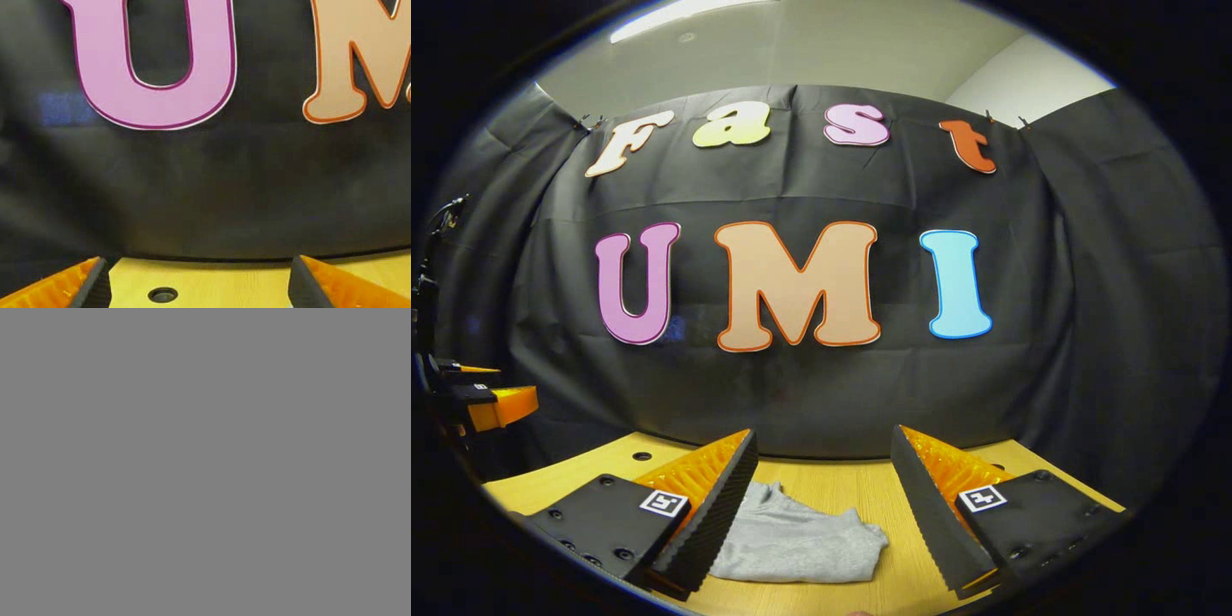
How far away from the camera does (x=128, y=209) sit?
1.653 feet

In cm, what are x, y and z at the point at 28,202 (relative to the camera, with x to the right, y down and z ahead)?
(-29.3, 9.9, 51.3)

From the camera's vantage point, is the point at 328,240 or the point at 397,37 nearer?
the point at 397,37

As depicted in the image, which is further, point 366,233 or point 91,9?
point 366,233

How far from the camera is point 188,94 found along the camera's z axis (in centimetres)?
43.4

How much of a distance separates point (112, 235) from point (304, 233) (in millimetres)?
307

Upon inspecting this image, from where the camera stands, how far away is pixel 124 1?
1.330ft

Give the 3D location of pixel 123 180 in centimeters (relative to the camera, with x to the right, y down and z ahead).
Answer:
(-11.8, 4.6, 48.3)

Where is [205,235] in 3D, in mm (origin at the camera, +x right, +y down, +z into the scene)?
(0, 144, 519)

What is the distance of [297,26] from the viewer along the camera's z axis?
408 mm

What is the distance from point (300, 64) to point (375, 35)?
0.122 meters

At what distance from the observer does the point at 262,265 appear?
1.919 feet

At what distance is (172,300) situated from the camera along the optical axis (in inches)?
19.92

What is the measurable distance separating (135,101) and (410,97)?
392 millimetres

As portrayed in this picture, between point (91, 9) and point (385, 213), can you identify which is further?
point (385, 213)

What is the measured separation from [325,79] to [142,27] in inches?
10.11

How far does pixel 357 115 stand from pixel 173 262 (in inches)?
17.48

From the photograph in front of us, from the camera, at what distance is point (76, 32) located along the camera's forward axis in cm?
41.9

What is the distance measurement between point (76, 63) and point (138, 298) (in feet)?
1.409

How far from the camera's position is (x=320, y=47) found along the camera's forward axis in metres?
0.413

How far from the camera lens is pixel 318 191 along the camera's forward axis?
491 millimetres
